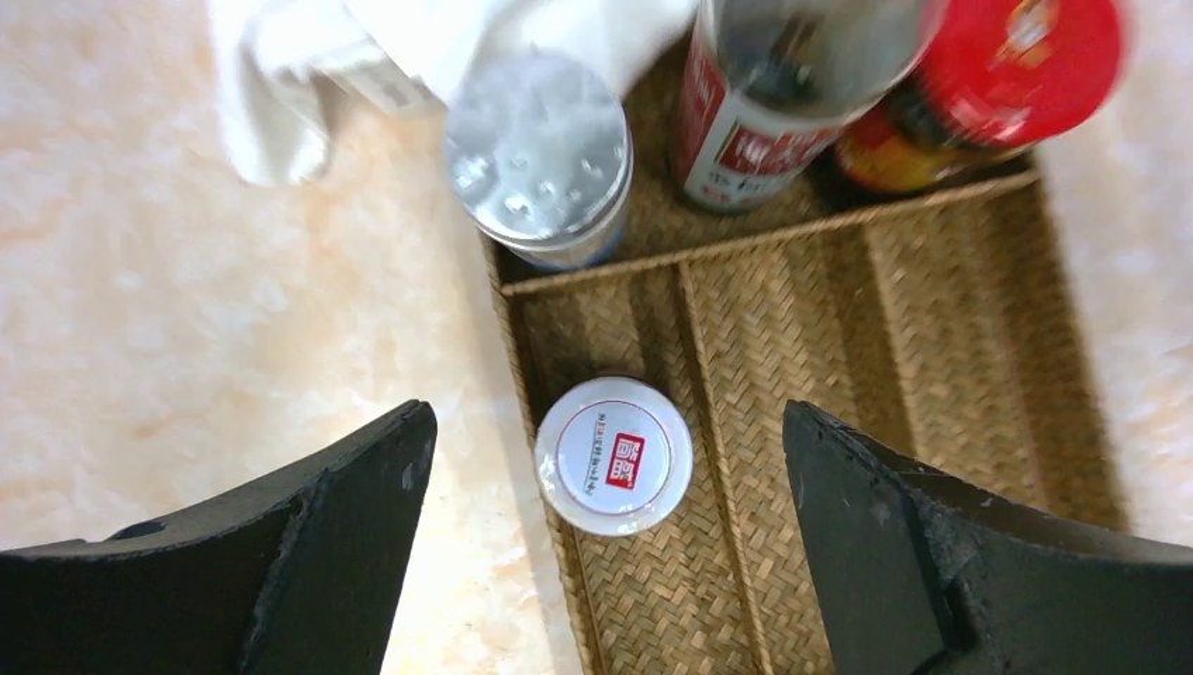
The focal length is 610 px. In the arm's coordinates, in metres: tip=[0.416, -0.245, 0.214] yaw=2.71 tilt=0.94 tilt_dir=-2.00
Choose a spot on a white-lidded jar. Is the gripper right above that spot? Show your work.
White-lidded jar: at (615, 436)
Where the gripper would land: (608, 403)
Gap right in the picture ≈ 0.002 m
Gap up in the picture ≈ -0.012 m
Picture right, in the arm's axes = (cos(yaw), sin(yaw)) = (cos(2.71), sin(2.71)) = (-0.908, 0.418)
Picture up, in the arm's axes = (-sin(yaw), cos(yaw)) = (-0.418, -0.908)
Move = gap right × picture right + gap up × picture up = 0.002 × (-0.908, 0.418) + (-0.012) × (-0.418, -0.908) = (0.003, 0.012) m
Target = tip + move = (0.416, -0.245) + (0.003, 0.012) = (0.419, -0.233) m
Distance to move = √(0.003² + 0.012²) = 0.012 m
Lined up (within 0.02 m)? 0.012 < 0.02, so yes
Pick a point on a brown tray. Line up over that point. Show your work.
Brown tray: at (879, 310)
Where the gripper would land: (608, 403)
Gap right in the picture ≈ 0.123 m
Gap up in the picture ≈ 0.041 m
Picture right, in the arm's axes = (cos(yaw), sin(yaw)) = (cos(2.71), sin(2.71)) = (-0.908, 0.418)
Picture up, in the arm's axes = (-sin(yaw), cos(yaw)) = (-0.418, -0.908)
Move = gap right × picture right + gap up × picture up = 0.123 × (-0.908, 0.418) + 0.041 × (-0.418, -0.908) = (-0.129, 0.014) m
Target = tip + move = (0.416, -0.245) + (-0.129, 0.014) = (0.287, -0.231) m
Distance to move = √((-0.129)² + 0.014²) = 0.130 m
Lined up to begin with (within 0.02 m)? 0.130 ≥ 0.02, so no
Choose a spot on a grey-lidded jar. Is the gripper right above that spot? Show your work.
Grey-lidded jar: at (536, 137)
Where the gripper would land: (608, 403)
Gap right in the picture ≈ -0.021 m
Gap up in the picture ≈ 0.081 m
Picture right, in the arm's axes = (cos(yaw), sin(yaw)) = (cos(2.71), sin(2.71)) = (-0.908, 0.418)
Picture up, in the arm's axes = (-sin(yaw), cos(yaw)) = (-0.418, -0.908)
Move = gap right × picture right + gap up × picture up = -0.021 × (-0.908, 0.418) + 0.081 × (-0.418, -0.908) = (-0.015, -0.082) m
Target = tip + move = (0.416, -0.245) + (-0.015, -0.082) = (0.401, -0.327) m
Distance to move = √((-0.015)² + (-0.082)²) = 0.083 m
Lined up (within 0.02 m)? 0.083 ≥ 0.02, so no
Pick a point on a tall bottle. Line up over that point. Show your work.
Tall bottle: at (796, 62)
Where the gripper would land: (608, 403)
Gap right in the picture ≈ 0.053 m
Gap up in the picture ≈ 0.096 m
Picture right, in the arm's axes = (cos(yaw), sin(yaw)) = (cos(2.71), sin(2.71)) = (-0.908, 0.418)
Picture up, in the arm's axes = (-sin(yaw), cos(yaw)) = (-0.418, -0.908)
Move = gap right × picture right + gap up × picture up = 0.053 × (-0.908, 0.418) + 0.096 × (-0.418, -0.908) = (-0.088, -0.065) m
Target = tip + move = (0.416, -0.245) + (-0.088, -0.065) = (0.328, -0.310) m
Distance to move = √((-0.088)² + (-0.065)²) = 0.109 m
Lined up to begin with (within 0.02 m)? 0.109 ≥ 0.02, so no
